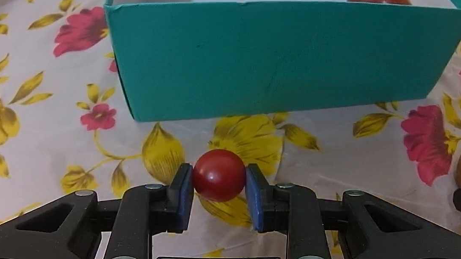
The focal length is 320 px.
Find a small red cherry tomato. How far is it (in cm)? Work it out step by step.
Pixel: (219, 175)
Edge pixels: (219, 149), (219, 201)
Size in pixels = 201 − 149 = 52 px
Real size ≈ 2.3 cm
Depth = focal length × real size ÷ size in pixels = 320 × 2.3 ÷ 52 = 14.2 cm
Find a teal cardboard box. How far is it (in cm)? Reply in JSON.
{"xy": [229, 13], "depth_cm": 17.5}
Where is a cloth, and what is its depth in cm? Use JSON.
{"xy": [2, 111], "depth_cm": 25.0}
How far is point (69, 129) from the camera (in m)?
0.240
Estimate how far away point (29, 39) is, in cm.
31.7
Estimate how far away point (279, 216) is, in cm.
9.6
